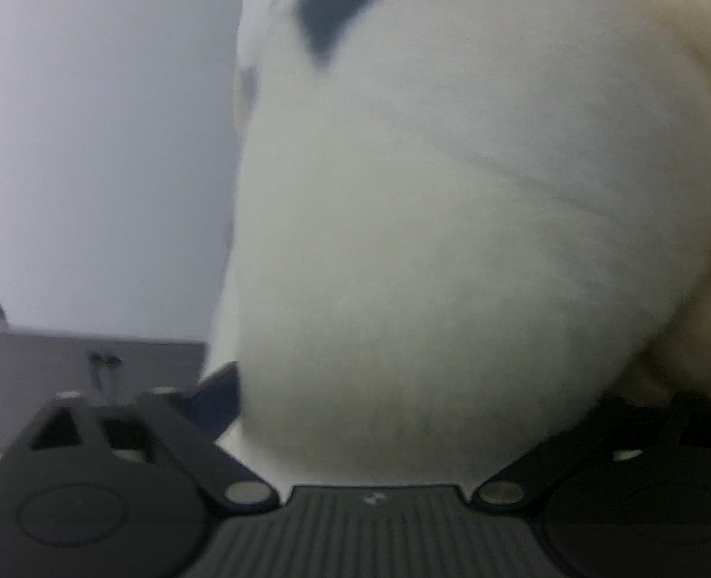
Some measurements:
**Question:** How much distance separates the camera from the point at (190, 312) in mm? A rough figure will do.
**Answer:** 1431

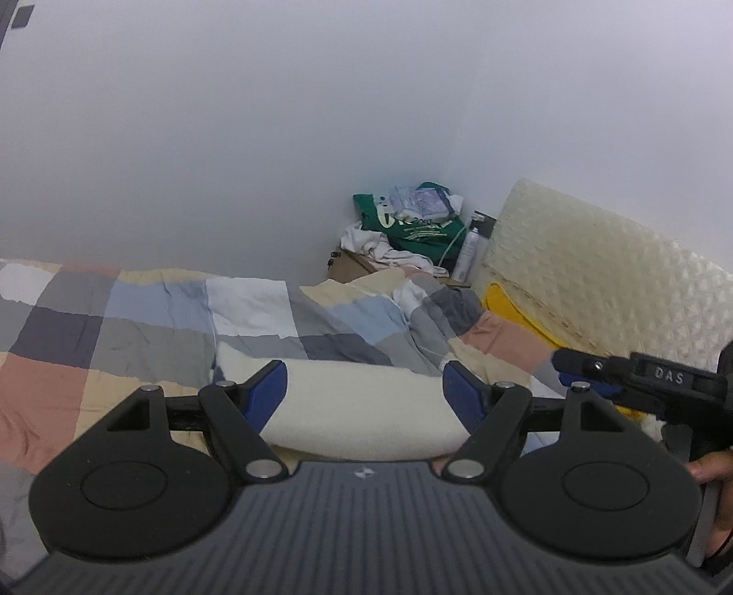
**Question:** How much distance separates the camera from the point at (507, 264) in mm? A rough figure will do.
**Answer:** 1121

